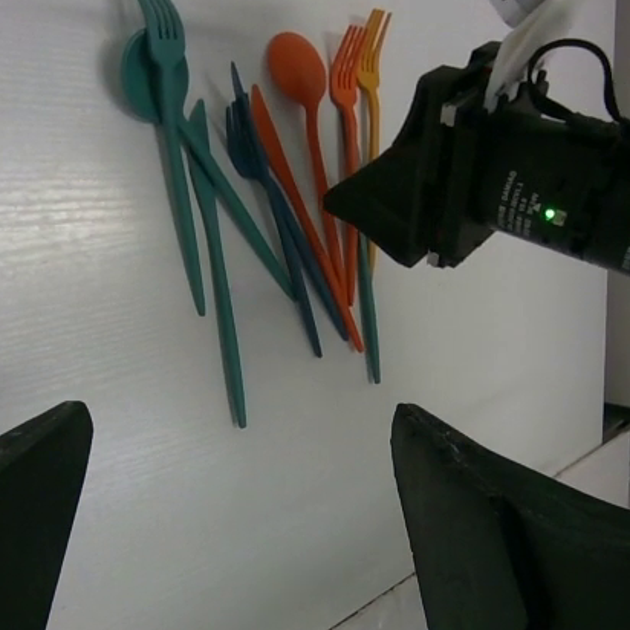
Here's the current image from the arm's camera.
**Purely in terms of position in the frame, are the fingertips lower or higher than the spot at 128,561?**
higher

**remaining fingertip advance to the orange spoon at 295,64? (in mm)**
272mm

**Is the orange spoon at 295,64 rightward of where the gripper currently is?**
yes

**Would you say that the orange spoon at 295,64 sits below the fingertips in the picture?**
no

